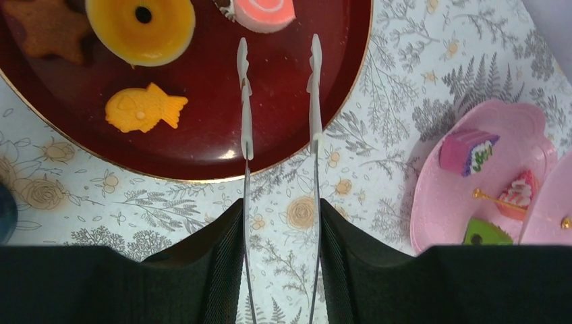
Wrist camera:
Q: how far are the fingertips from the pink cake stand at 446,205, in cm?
32.7 centimeters
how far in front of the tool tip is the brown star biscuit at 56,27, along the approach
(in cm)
12.2 centimeters
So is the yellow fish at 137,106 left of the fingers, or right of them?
left
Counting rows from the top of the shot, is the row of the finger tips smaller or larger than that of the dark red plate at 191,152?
larger
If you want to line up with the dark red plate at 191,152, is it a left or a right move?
left
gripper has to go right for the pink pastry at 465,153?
yes
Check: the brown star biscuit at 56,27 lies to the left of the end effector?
yes
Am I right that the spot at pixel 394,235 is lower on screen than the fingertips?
yes
